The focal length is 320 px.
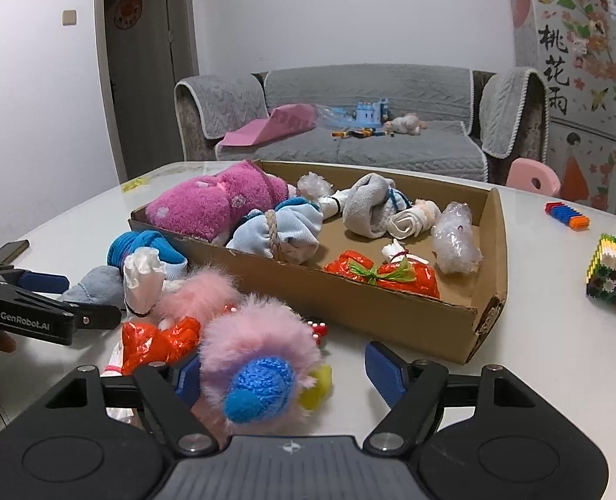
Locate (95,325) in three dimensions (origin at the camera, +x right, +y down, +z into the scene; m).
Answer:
(-0.148, 0.050, 0.186)

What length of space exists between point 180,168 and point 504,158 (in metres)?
1.015

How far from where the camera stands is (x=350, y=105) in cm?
158.7

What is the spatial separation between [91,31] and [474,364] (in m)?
1.899

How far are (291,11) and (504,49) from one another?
1.216 m

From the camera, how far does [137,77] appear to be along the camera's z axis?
6.195 feet

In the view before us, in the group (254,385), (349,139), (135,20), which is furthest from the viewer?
(135,20)

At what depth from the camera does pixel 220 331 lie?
11.3 cm

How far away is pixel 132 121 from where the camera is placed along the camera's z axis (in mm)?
2078

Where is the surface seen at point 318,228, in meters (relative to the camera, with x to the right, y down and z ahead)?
(0.008, -0.017, 0.260)

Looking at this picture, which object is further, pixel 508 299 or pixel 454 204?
pixel 454 204

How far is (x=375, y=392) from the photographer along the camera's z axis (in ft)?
0.520

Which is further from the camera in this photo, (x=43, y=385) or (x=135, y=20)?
(x=135, y=20)

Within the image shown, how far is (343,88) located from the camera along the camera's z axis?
5.187 feet

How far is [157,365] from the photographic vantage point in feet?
0.303

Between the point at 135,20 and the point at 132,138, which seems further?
the point at 132,138

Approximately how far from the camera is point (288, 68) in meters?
1.735

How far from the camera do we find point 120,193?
0.575 meters

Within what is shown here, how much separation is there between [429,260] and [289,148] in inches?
43.97

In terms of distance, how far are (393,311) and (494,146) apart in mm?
1046

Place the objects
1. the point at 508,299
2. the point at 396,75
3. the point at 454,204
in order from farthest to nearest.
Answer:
the point at 396,75
the point at 454,204
the point at 508,299

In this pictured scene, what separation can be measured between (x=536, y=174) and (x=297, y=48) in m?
1.539

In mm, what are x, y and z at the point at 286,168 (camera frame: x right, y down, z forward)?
(-29, -110, 429)
